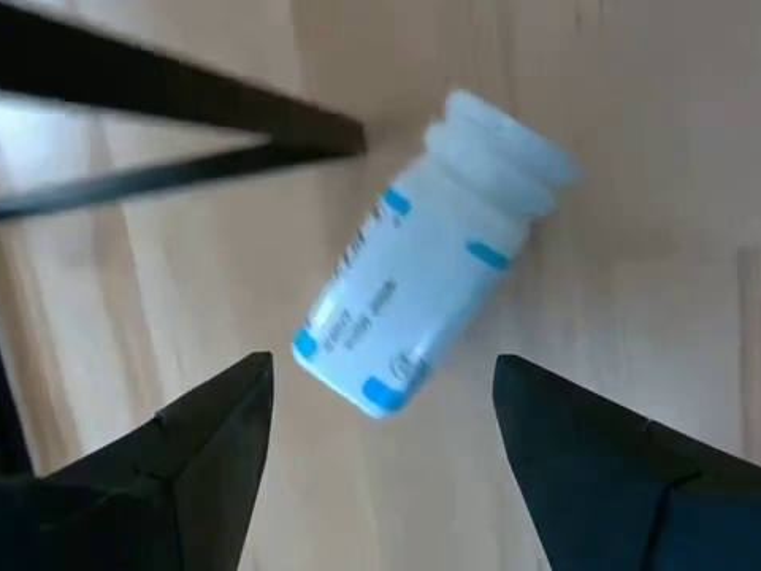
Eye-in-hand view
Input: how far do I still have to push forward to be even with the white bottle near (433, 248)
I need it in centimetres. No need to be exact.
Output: 2 cm
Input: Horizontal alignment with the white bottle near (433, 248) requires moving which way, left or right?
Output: right
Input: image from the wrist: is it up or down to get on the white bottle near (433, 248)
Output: up
